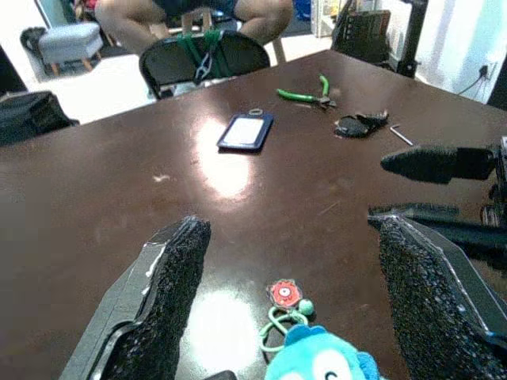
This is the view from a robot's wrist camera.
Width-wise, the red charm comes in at 2.6 centimeters.
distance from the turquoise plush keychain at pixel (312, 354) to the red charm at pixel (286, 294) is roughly 6.9 centimeters
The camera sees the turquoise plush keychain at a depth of 21.1 centimeters.
